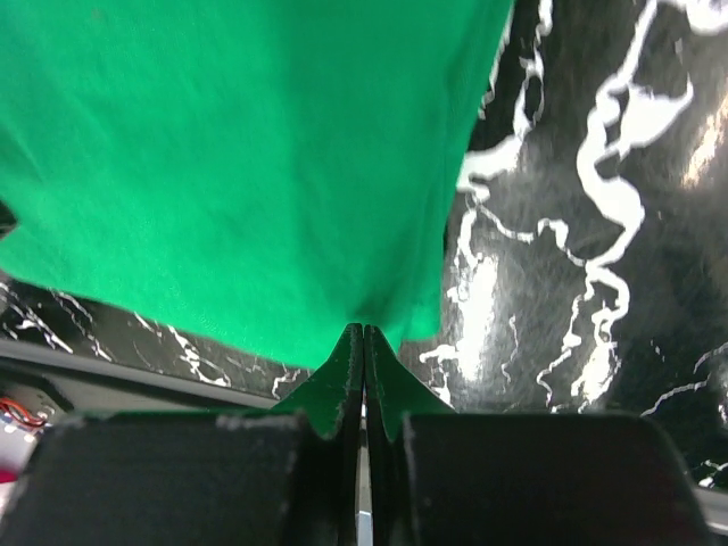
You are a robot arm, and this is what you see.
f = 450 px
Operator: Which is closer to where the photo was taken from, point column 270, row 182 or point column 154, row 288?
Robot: point column 270, row 182
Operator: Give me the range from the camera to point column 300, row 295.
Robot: 145 mm
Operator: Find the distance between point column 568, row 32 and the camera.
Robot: 114 mm
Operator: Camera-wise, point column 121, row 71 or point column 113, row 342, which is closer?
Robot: point column 121, row 71
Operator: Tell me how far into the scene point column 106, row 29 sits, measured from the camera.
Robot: 108 mm
